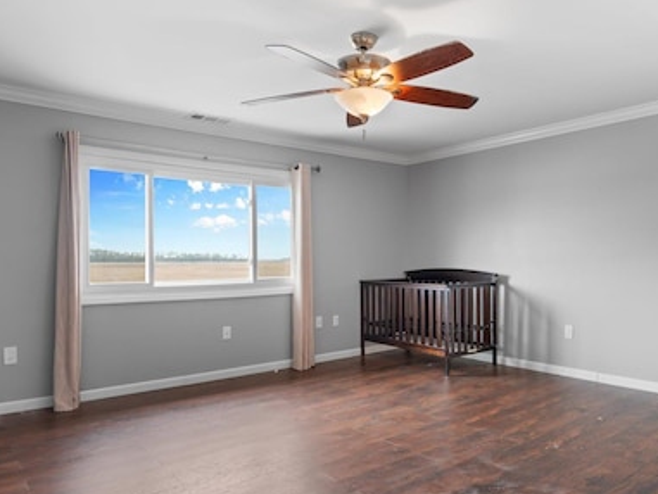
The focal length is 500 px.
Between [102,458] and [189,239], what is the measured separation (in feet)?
7.52

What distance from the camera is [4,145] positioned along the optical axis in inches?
156

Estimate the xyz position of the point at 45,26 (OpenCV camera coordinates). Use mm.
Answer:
(-1508, -1177, 2883)

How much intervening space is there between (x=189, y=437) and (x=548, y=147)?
4.08 m

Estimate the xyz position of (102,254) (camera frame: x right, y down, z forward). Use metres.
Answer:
(-1.89, 0.07, 4.41)

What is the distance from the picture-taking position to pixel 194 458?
292 centimetres

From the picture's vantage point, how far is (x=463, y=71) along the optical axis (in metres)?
3.39

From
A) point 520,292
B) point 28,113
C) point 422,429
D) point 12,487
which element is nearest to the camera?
point 12,487

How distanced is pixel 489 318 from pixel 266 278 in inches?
91.5

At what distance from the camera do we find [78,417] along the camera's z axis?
3.78 m

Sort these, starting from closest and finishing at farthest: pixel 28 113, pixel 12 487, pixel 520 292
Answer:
pixel 12 487
pixel 28 113
pixel 520 292

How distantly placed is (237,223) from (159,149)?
1.01 m

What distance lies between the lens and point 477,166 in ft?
18.1

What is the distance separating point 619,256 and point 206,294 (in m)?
3.76

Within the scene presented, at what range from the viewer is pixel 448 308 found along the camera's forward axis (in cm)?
467

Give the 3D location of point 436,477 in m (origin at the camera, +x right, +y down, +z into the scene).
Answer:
(0.56, 1.20, 2.54)

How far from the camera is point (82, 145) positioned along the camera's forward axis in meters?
4.27

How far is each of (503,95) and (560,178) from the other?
133 cm

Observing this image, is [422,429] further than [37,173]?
No

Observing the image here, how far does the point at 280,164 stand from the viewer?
5.32 meters

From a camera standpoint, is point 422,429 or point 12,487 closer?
point 12,487

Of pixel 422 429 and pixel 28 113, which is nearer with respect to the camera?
pixel 422 429

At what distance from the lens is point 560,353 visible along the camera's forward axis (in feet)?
15.3
